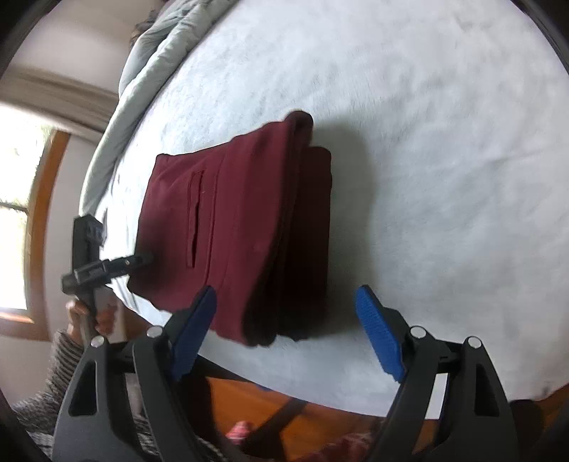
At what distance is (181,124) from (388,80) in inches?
17.57

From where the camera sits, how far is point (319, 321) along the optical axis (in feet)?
0.606

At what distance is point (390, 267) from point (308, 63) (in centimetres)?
29.1

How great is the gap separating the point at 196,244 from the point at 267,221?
11.1cm

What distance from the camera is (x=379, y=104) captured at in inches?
7.02

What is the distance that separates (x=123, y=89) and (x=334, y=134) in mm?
1310

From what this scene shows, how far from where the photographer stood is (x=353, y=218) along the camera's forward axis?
181 millimetres

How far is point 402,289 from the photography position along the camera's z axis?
150mm

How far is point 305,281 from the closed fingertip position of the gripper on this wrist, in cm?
5.9

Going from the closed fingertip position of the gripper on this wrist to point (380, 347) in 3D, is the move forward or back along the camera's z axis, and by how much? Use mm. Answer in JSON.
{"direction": "back", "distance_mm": 46}

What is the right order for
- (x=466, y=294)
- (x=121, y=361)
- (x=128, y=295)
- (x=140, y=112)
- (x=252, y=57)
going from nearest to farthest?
1. (x=121, y=361)
2. (x=466, y=294)
3. (x=252, y=57)
4. (x=128, y=295)
5. (x=140, y=112)

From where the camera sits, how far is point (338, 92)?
8.22 inches

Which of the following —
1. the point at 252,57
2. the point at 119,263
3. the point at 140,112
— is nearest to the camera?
the point at 119,263

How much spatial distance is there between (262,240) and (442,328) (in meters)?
0.160

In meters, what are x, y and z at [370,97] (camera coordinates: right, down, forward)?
(0.089, -0.141, 0.185)

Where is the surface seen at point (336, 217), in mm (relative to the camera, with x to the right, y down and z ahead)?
(45, -13, 189)

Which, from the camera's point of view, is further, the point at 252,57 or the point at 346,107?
the point at 252,57

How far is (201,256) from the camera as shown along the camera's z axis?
0.226 meters

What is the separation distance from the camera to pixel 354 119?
19.2cm

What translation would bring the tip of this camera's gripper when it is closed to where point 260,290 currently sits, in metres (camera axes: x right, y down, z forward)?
(-0.020, 0.008, 0.034)

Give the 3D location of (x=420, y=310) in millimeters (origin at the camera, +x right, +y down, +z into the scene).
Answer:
(105, 60, 139)

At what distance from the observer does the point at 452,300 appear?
0.410ft

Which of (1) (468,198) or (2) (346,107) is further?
(2) (346,107)

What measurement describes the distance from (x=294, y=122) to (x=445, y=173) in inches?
5.38

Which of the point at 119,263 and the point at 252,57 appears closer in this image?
the point at 119,263

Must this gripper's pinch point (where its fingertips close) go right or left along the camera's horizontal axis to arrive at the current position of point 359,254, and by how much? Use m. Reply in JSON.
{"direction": "right", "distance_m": 0.060}

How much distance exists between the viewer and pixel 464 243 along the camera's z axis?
0.125 meters
